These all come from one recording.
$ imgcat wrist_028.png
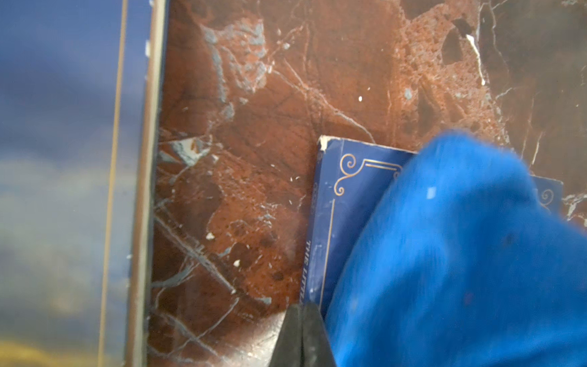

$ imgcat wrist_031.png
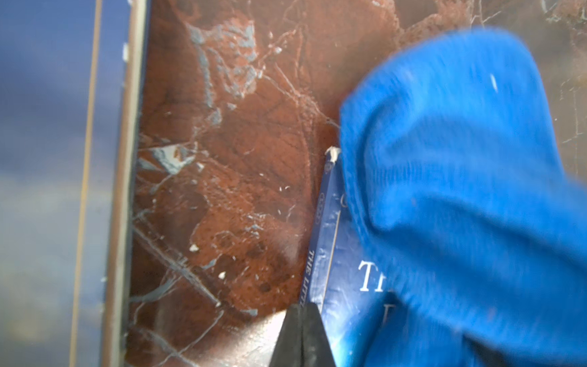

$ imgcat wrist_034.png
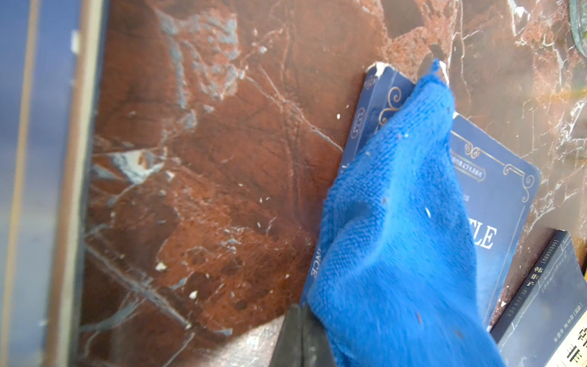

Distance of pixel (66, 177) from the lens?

4.9 cm

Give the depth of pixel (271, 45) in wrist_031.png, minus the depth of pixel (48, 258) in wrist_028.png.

2.8 cm

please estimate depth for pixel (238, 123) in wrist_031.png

9.0 cm

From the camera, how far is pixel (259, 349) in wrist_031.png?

10.2 cm

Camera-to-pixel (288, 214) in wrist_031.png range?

10.0 cm

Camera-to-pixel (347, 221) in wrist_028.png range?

9.6 cm

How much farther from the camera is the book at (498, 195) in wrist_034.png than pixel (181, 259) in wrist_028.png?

5.2 cm

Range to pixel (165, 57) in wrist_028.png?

8.6 cm

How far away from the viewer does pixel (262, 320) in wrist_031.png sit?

10.1 cm

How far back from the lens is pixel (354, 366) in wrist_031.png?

11.0 cm

